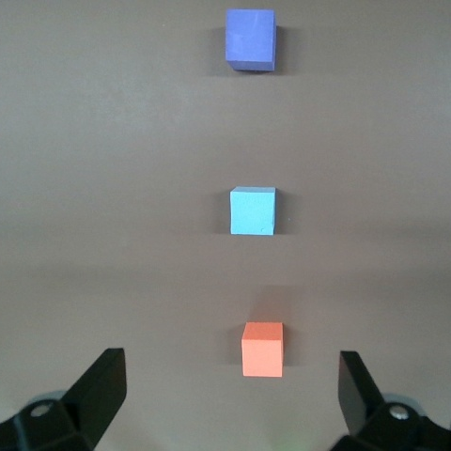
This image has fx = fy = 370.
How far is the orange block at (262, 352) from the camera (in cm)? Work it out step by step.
Real size ~ 8.2 cm
Edge pixels: (262, 322), (262, 376)
Size in the image = 376 - 322 = 54 px
Distance from the camera = focal length * real size / size in the image = 370 * 8.2 / 54 = 56.2 cm
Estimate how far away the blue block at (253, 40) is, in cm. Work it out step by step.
Real size ~ 6.3 cm
Edge pixels: (225, 40), (275, 40)
Size in the image = 275 - 225 = 50 px
Distance from the camera = focal length * real size / size in the image = 370 * 6.3 / 50 = 46.6 cm
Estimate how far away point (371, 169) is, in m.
0.53
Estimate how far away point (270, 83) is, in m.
0.52
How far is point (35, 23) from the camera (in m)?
0.53
